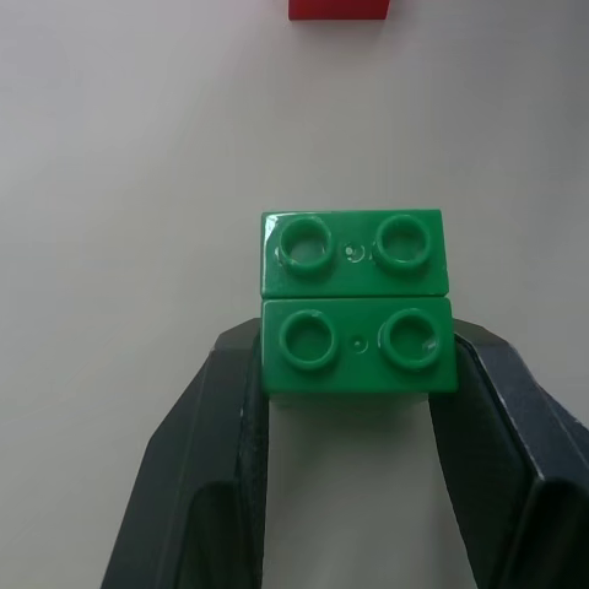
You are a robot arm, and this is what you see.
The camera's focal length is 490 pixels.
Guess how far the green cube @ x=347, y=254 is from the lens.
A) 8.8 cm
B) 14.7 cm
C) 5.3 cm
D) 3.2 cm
A) 8.8 cm
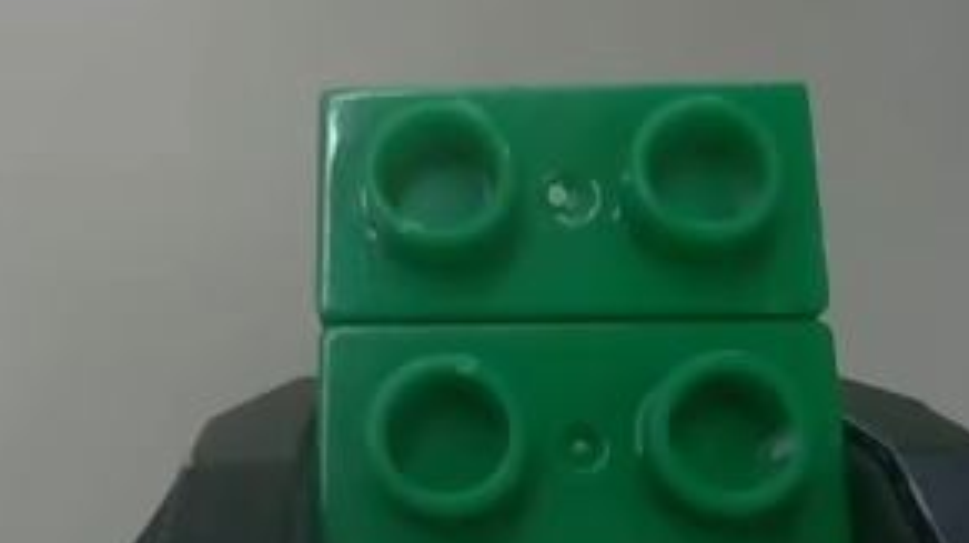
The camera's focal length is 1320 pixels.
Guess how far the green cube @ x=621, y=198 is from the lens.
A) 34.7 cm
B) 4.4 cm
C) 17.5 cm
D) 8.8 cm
D) 8.8 cm
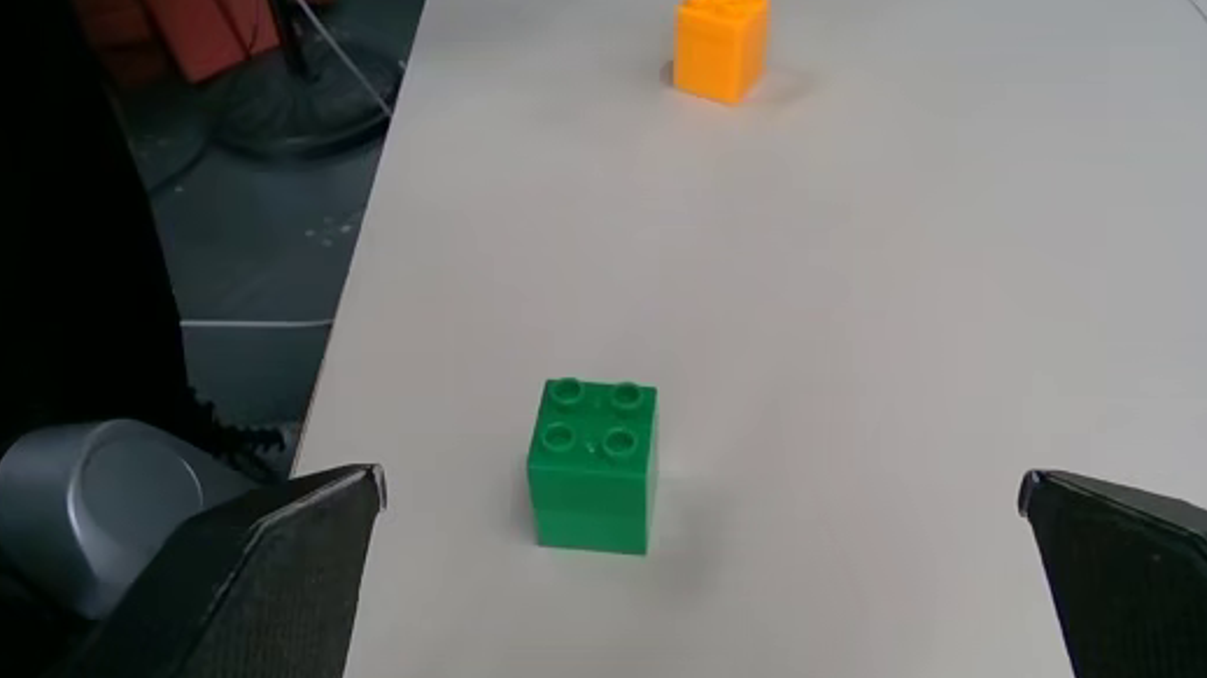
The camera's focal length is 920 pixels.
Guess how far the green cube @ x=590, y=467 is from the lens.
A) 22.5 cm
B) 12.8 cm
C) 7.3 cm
A) 22.5 cm
